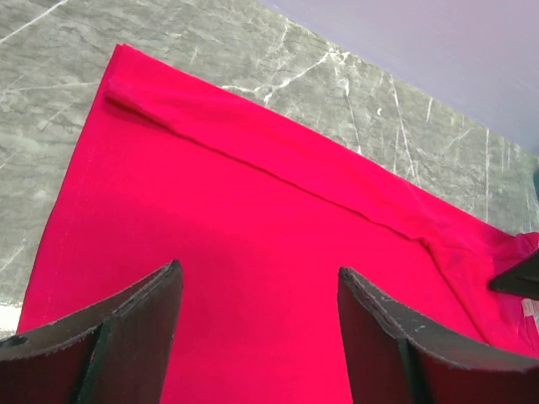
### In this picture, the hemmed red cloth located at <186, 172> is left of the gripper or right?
left

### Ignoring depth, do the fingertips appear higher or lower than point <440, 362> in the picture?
higher

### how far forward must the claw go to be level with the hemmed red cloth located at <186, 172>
19.6 cm

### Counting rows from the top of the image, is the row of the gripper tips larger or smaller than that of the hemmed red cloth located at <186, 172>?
larger

